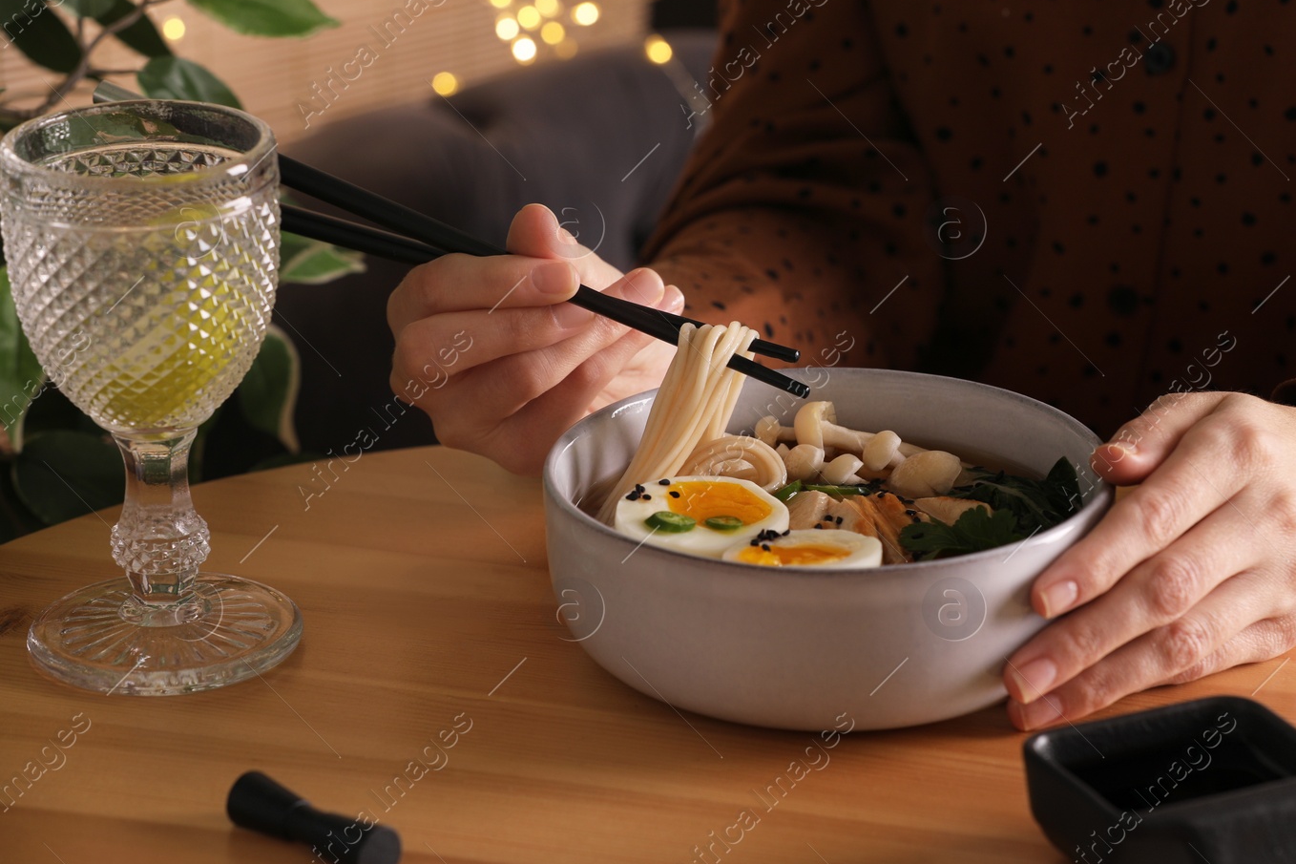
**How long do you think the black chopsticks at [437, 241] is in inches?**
9.6 inches

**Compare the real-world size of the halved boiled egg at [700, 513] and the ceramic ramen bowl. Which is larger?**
the ceramic ramen bowl

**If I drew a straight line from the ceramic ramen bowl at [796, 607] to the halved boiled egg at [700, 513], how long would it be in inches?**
3.1 inches

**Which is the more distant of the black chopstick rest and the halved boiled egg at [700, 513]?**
the halved boiled egg

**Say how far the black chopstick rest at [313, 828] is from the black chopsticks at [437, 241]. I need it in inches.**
8.2 inches

